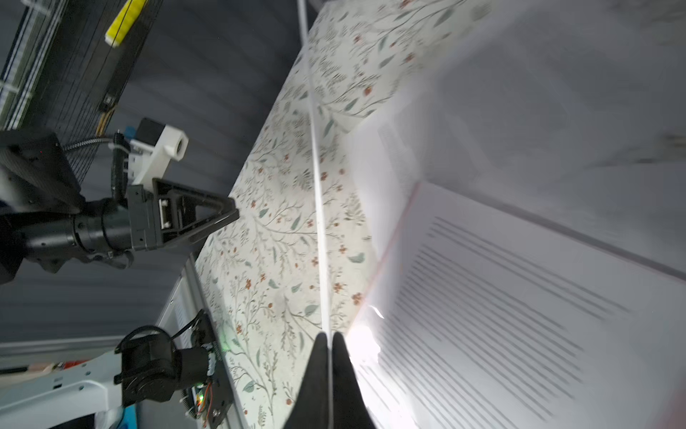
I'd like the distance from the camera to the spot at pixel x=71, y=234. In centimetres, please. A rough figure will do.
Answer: 25 centimetres
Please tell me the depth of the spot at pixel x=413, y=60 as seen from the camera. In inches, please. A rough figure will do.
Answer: 14 inches
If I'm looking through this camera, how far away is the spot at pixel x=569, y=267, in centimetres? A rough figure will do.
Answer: 20 centimetres
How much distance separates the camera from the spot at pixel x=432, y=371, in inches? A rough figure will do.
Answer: 9 inches
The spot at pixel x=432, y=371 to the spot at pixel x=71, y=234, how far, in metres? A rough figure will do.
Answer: 0.39 metres
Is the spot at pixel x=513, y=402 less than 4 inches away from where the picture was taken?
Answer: no
